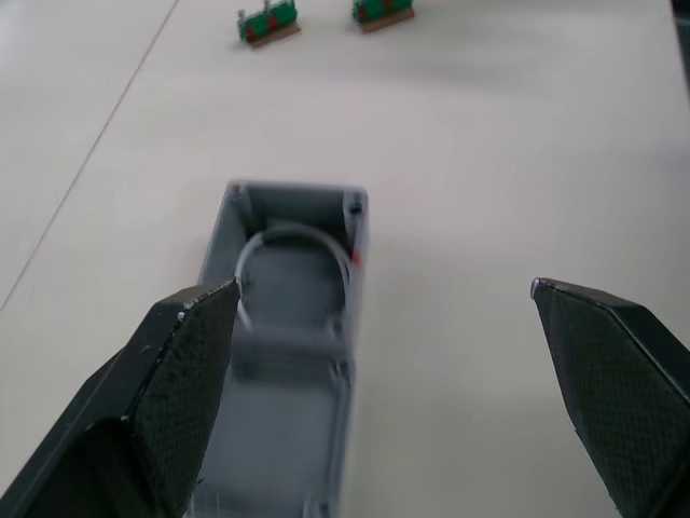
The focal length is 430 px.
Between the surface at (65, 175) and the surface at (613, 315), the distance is thirteen inches.
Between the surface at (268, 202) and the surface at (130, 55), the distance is nine inches.
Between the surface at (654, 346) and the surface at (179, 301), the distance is three inches.
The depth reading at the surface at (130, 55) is fourteen inches.
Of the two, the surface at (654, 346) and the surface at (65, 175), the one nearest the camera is the surface at (654, 346).
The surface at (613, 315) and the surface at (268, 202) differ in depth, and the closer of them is the surface at (613, 315).
